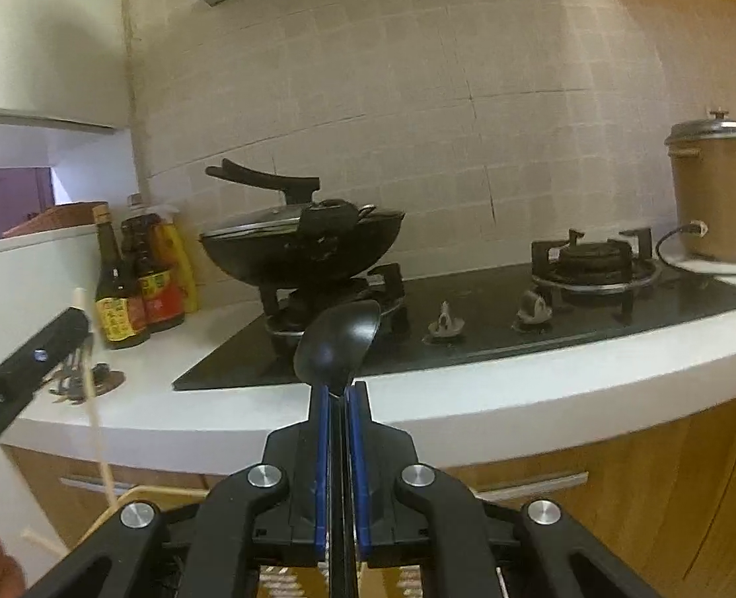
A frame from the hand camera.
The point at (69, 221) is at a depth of 0.71 m.
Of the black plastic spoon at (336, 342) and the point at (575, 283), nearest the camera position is the black plastic spoon at (336, 342).
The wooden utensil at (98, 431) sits 0.35 m from the camera.
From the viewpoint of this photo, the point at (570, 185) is 0.79 m away.
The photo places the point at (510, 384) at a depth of 0.32 m.
